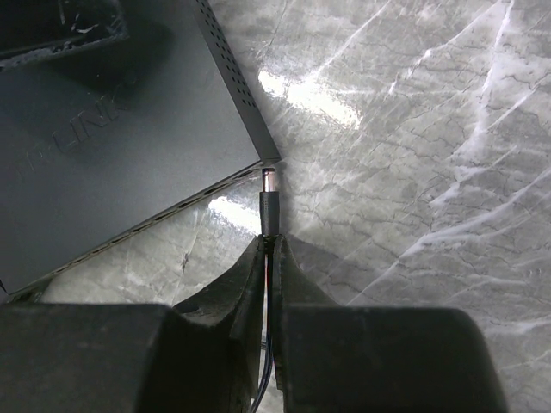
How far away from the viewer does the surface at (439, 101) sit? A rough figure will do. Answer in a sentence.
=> The range from the camera to the surface at (439, 101) is 125 millimeters.
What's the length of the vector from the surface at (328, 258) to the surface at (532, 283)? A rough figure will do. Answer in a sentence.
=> The Euclidean distance from the surface at (328, 258) to the surface at (532, 283) measures 76 millimeters.
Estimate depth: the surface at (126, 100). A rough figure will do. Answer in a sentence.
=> The depth of the surface at (126, 100) is 136 millimeters.
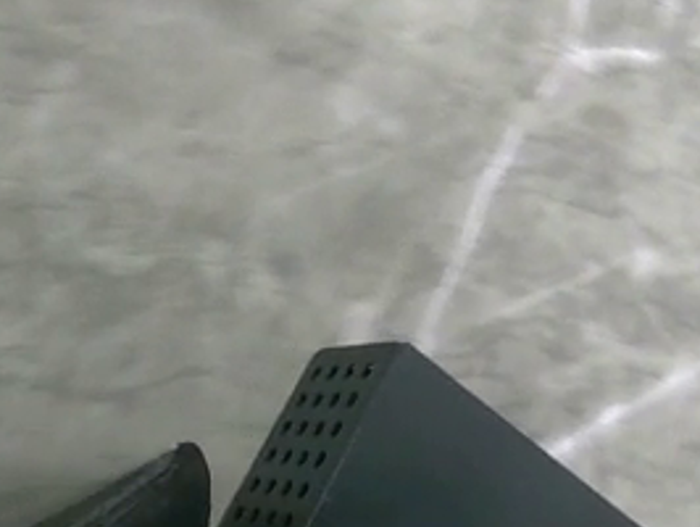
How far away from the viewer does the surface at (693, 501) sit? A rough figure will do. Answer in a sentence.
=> The range from the camera to the surface at (693, 501) is 214 millimeters.
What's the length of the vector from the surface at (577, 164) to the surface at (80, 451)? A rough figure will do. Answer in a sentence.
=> The Euclidean distance from the surface at (577, 164) to the surface at (80, 451) measures 112 millimeters.
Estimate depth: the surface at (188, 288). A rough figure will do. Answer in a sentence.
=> The depth of the surface at (188, 288) is 161 millimeters.
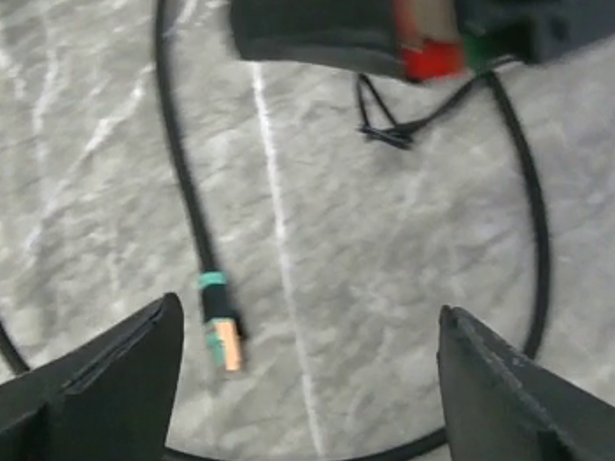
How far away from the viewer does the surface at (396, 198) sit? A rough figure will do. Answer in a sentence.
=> The range from the camera to the surface at (396, 198) is 316 millimeters.
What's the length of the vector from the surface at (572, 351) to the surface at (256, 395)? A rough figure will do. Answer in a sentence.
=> The Euclidean distance from the surface at (572, 351) to the surface at (256, 395) measures 135 millimeters.
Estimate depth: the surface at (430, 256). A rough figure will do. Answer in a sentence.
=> The depth of the surface at (430, 256) is 305 millimeters.
